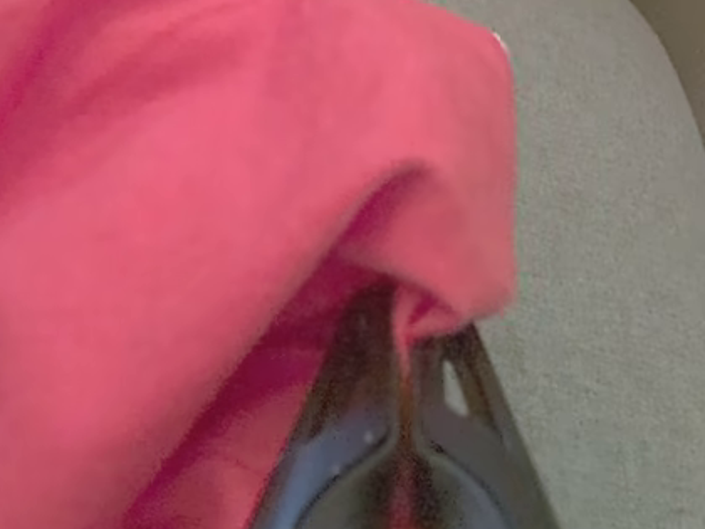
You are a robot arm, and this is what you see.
direct distance the surface at (554,68)–the surface at (548,83) = 0.01 m
the surface at (543,86) depth value = 0.32 m
measured depth of the surface at (628,519) = 0.24 m
distance the surface at (613,46) to the surface at (630,331) = 0.15 m
range to the surface at (593,502) = 0.24 m
